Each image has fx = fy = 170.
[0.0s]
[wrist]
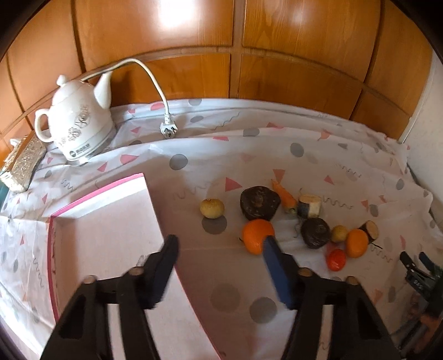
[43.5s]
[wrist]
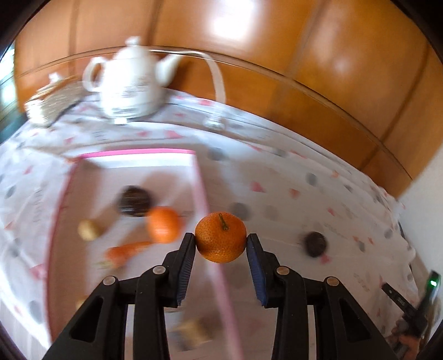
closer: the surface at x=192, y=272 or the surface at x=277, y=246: the surface at x=192, y=272
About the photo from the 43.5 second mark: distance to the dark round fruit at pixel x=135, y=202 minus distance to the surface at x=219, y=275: 2.6 centimetres
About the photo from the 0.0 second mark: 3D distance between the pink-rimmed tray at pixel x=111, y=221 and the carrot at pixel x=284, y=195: 24.1 centimetres
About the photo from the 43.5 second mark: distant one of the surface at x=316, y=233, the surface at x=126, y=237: the surface at x=316, y=233
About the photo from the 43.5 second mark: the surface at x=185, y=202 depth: 22.0 centimetres
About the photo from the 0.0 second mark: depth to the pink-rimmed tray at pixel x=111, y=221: 19.7 centimetres
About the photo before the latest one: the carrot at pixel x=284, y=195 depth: 22.1 centimetres
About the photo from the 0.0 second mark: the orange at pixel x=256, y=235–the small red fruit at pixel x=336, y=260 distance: 11.2 centimetres
